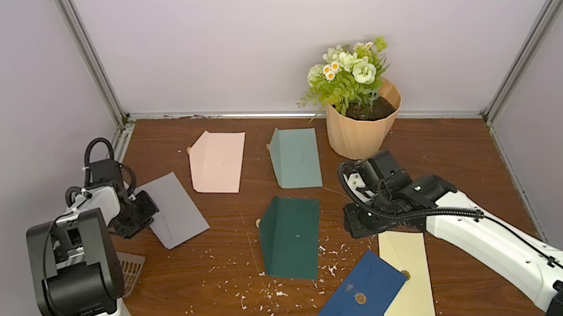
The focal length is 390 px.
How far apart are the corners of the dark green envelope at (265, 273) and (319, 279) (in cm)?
12.7
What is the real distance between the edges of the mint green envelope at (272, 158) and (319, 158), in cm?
13.8
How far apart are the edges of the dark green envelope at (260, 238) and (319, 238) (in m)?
0.148
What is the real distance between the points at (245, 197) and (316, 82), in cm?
35.9
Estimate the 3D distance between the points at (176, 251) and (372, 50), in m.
0.682
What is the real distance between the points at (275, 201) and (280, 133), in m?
0.245
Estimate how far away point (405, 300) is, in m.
0.870
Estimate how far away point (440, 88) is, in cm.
117.7
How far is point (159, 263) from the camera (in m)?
0.935
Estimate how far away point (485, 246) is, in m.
0.504
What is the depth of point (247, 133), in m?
1.195
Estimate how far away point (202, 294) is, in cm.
88.5
